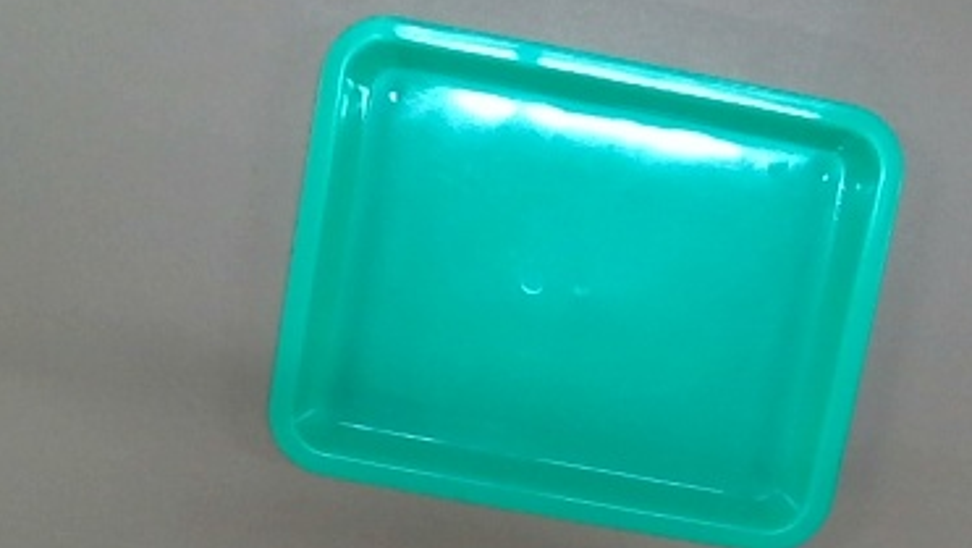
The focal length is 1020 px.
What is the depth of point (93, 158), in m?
0.595
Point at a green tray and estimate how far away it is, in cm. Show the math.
Location: (585, 279)
Opposite edges: (296, 235), (866, 337)
Size in the image = sqrt((866 - 296)^2 + (337 - 235)^2) = 579 px
Actual size ≈ 33.0 cm
Distance from the camera = focal length * actual size / size in the image = 1020 * 33.0 / 579 = 58.1 cm
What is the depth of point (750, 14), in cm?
59.0
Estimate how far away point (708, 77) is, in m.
0.573
